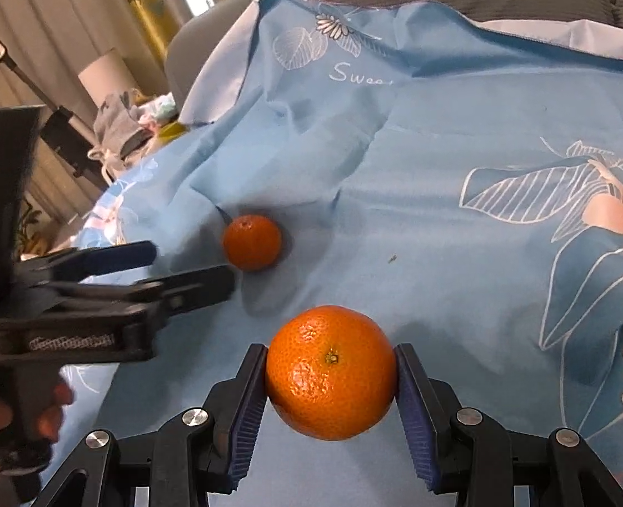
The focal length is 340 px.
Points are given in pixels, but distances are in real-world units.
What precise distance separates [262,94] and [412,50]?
221 millimetres

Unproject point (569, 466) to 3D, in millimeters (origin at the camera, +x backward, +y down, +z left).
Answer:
(-49, 47, -57)

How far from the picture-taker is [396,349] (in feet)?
0.371

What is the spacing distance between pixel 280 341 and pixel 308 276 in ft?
0.411

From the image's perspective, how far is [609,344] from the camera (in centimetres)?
9.9

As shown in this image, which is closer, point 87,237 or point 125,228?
point 125,228

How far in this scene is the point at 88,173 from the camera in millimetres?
1150

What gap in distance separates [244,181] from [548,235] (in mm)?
278

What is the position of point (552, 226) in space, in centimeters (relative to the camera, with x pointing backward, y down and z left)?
(-16.3, -1.7, -13.9)

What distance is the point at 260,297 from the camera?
9.32 inches

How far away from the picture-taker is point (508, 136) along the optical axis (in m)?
0.242

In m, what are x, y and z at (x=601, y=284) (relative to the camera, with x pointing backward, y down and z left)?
(-0.115, 0.013, -0.132)

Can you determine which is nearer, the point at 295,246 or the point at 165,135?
the point at 295,246

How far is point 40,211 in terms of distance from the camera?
71.05 inches

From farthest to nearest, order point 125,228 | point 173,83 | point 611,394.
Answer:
point 173,83 > point 125,228 > point 611,394

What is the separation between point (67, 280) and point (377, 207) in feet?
0.667

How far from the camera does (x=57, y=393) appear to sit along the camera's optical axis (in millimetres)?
138

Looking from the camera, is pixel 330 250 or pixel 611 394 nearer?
pixel 611 394

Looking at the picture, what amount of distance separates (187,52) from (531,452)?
0.704 meters

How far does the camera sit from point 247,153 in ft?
1.275

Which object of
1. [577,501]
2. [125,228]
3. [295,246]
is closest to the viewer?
[577,501]

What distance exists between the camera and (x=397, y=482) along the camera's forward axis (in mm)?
125

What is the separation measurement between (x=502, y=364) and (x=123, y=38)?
4.553 feet
